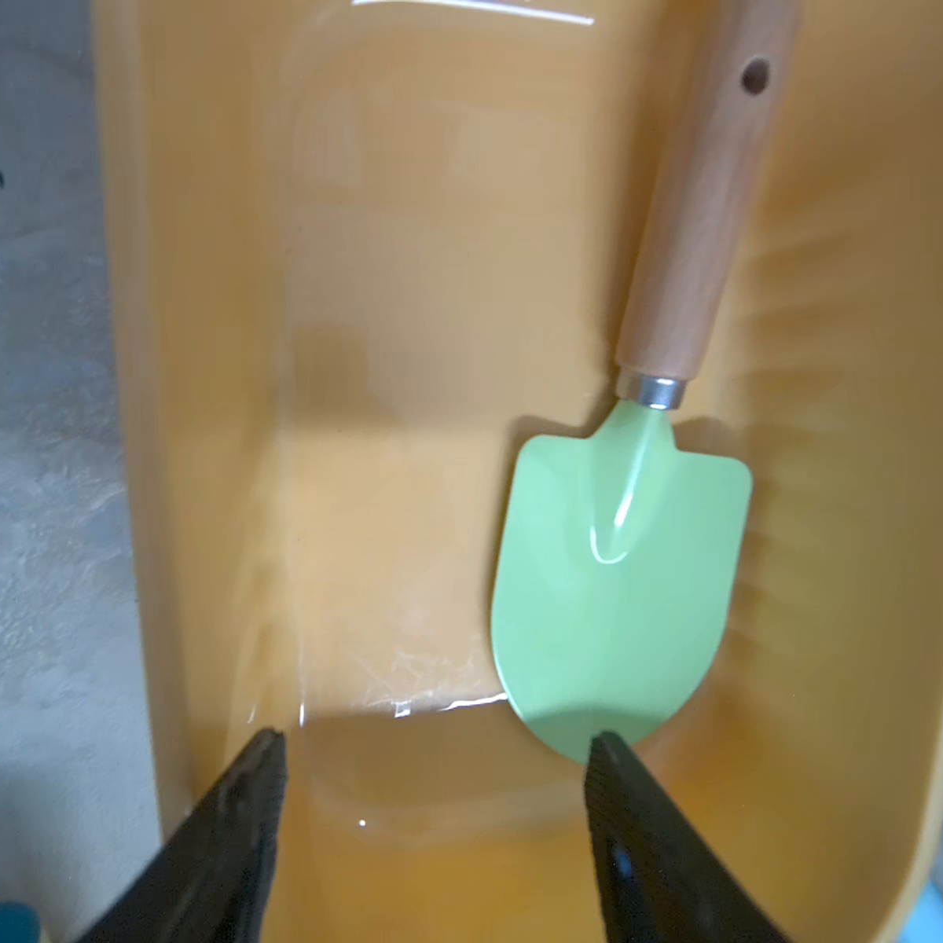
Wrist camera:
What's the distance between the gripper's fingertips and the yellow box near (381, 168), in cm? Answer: My estimate: 12.2 centimeters.
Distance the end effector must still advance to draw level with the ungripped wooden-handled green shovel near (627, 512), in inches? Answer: Roughly 2.6 inches ahead of the tips.
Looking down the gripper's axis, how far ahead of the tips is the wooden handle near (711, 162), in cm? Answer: 7.8 centimeters.
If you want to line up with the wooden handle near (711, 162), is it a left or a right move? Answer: Right, I think.
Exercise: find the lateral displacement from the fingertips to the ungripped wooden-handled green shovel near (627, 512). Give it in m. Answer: My estimate is 0.050 meters right.
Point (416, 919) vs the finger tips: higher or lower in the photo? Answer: In the photo, point (416, 919) appears lower than the finger tips.
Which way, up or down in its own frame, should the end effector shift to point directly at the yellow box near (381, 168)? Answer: You'd move up.
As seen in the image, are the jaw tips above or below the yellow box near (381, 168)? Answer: In the image, the jaw tips are below the yellow box near (381, 168).
